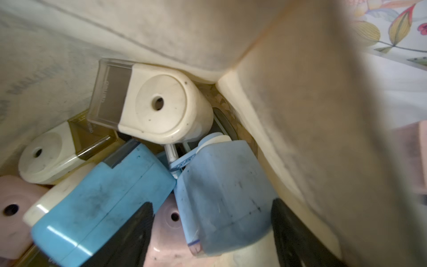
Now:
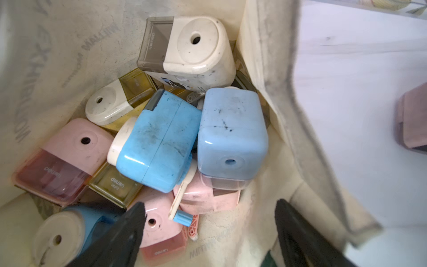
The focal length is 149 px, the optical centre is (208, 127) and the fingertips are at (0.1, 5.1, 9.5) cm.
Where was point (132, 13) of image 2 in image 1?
[81, 54]
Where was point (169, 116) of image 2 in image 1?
[130, 181]
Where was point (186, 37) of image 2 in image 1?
[147, 99]
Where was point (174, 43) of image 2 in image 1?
[131, 102]
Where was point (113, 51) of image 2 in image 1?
[60, 91]
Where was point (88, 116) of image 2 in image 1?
[21, 175]
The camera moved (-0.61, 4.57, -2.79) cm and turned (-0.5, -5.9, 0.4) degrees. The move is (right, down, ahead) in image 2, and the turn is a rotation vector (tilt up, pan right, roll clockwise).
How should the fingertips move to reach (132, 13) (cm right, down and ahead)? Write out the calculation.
In image 1: (81, 54)
Lens distortion: small, but non-square pixels can throw off triangulation
Estimated depth ≈ 13.3 cm
Right of the camera ≈ -6.8 cm
Down from the camera ≈ -9.5 cm
From the fingertips = (right, down, depth) − fingertips = (-6.8, -9.5, 13.3) − (0.1, 5.1, 9.5) = (-6.9, -14.6, 3.8) cm
If I closed now, would that point be between the fingertips? no
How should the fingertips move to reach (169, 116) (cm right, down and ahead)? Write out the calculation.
In image 1: (130, 181)
Lens distortion: small
With the camera's turn undone = (130, 181) rotated by (0.5, 5.9, -0.4) degrees = (149, 178)
Disparity in y = 178 − 116 = 62 px
Pixels from centre = 178 − 127 = 51 px
Depth = (focal length × move down − pixels from centre × move ahead) ÷ disparity = (149 × 4.57 − 51 × (-2.79)) ÷ 62 = (680.93 − (-142.29)) ÷ 62 = 823.22 ÷ 62 = 13.3 cm
Right of the camera = (x − centre x) × depth ÷ focal length = (169 − 208) × 13.3 ÷ 149 = -3.5 cm
Down from the camera = (y − centre y) × depth ÷ focal length = (116 − 127) × 13.3 ÷ 149 = -1.0 cm
From the fingertips = (right, down, depth) − fingertips = (-3.5, -1.0, 13.3) − (0.1, 5.1, 9.5) = (-3.6, -6.1, 3.8) cm
If I closed now, would that point be between the fingertips? no
